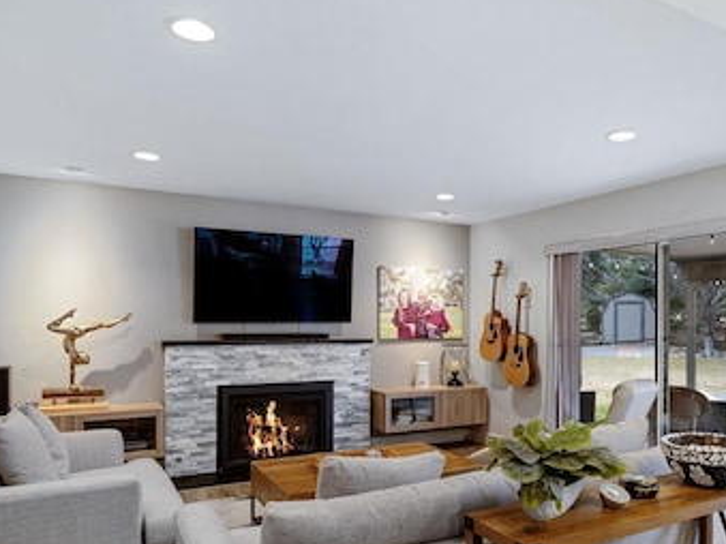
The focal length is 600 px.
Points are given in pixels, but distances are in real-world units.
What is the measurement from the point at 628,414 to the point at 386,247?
3435 mm

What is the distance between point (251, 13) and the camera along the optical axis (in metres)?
2.42

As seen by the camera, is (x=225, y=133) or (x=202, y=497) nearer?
(x=225, y=133)

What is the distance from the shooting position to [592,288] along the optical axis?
17.2 feet

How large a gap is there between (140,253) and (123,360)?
92 centimetres

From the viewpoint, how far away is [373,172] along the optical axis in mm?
4598

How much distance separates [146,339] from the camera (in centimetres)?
546

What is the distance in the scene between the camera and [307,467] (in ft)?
12.3

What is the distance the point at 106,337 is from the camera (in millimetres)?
5325

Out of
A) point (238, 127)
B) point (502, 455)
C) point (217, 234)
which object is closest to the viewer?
point (502, 455)

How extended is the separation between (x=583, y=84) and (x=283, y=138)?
6.06 ft

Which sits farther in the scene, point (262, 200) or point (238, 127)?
point (262, 200)

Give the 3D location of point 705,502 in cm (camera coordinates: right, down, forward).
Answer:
(115, 77, 178)

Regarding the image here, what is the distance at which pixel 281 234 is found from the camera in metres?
5.86

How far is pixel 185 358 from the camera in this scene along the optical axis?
529cm

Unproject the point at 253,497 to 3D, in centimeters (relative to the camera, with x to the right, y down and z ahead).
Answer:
(-67, 145, 379)

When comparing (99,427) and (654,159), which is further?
(99,427)

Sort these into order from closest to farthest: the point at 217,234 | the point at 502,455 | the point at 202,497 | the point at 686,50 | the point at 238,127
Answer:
the point at 502,455, the point at 686,50, the point at 238,127, the point at 202,497, the point at 217,234

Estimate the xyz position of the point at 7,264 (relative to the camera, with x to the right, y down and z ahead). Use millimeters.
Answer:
(-2688, -8, 5148)

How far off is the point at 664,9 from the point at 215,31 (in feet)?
5.57

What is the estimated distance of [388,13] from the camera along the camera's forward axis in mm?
2324

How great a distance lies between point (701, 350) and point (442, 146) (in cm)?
244

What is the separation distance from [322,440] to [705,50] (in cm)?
448
